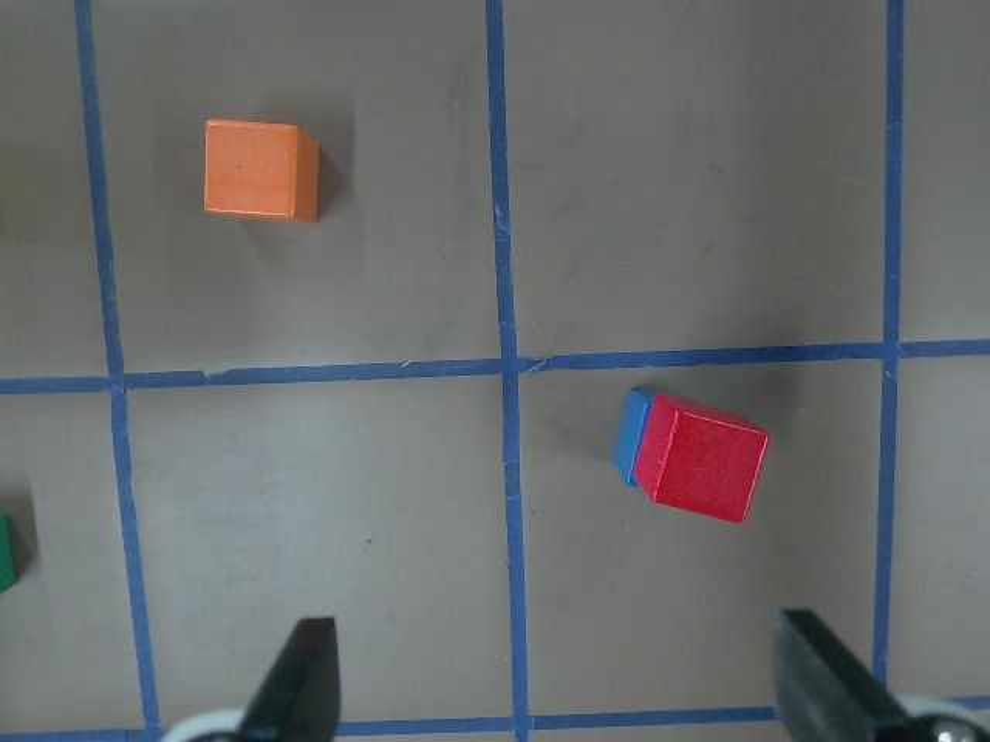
Input: Would you say the blue block located at (638, 401) is left or right of the gripper?
Output: right
Input: Approach-axis distance from fingertips to the red block located at (699, 459), please. Measure in m. Number only.
Output: 0.197
